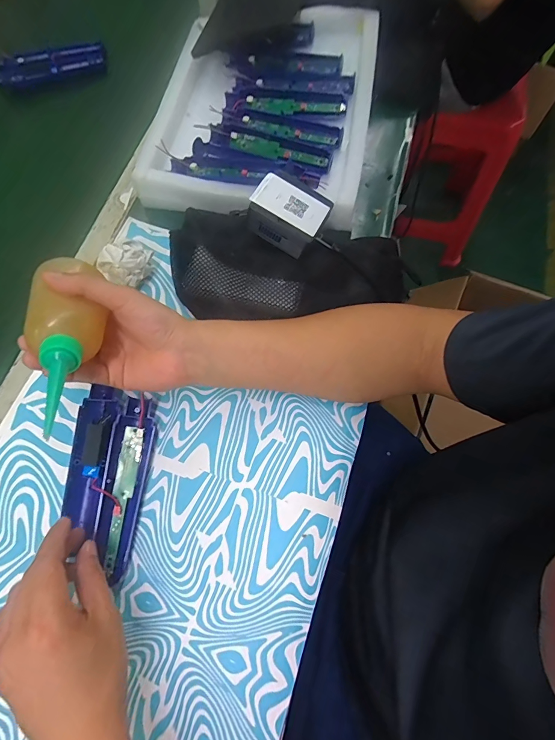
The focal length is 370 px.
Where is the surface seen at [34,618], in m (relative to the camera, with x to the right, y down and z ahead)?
(-0.162, 0.166, 0.246)

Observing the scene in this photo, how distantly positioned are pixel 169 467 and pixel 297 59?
23.43 inches

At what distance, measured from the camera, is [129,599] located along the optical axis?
1.118 feet

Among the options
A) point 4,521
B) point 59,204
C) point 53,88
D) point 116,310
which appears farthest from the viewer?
point 59,204

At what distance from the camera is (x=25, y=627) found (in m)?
0.243

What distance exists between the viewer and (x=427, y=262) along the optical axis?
135.9cm

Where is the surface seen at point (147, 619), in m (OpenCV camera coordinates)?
(-0.118, 0.227, 0.336)

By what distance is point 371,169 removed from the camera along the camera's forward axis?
1.704 ft

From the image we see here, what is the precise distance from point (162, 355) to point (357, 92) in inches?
17.92

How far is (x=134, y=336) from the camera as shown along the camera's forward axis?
1.108ft

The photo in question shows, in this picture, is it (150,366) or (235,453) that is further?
(235,453)

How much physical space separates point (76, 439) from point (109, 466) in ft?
0.161

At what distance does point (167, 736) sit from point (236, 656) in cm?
7.8

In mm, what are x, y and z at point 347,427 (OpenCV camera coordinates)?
(74, 61, 395)

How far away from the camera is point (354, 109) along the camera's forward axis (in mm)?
499

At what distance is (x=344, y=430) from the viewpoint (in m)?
0.394

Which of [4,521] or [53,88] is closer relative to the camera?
[4,521]

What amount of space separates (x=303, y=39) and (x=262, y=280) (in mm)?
418

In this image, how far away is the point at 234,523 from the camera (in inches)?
14.32

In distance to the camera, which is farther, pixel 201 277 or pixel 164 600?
pixel 201 277

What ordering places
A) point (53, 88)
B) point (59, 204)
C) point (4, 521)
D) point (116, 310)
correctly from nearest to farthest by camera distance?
point (116, 310) < point (4, 521) < point (53, 88) < point (59, 204)

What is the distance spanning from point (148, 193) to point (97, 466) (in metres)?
0.344

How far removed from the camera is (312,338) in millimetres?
350
